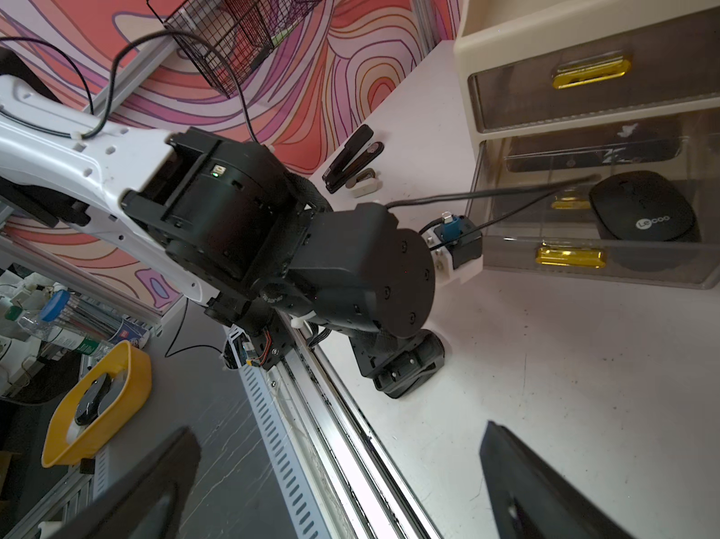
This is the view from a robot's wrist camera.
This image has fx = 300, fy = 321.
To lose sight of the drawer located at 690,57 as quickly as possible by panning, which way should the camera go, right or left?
Left

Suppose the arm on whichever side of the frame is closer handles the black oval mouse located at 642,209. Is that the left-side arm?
No

